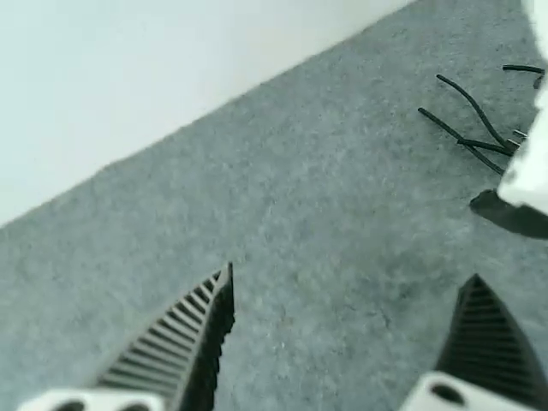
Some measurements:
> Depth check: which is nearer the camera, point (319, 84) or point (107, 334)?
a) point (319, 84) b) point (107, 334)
b) point (107, 334)
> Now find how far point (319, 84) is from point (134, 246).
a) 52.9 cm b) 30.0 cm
b) 30.0 cm
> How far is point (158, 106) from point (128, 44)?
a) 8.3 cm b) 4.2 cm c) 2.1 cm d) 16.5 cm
a) 8.3 cm
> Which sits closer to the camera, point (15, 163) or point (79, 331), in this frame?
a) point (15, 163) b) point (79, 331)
b) point (79, 331)
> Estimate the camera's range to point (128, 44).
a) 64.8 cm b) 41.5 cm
b) 41.5 cm
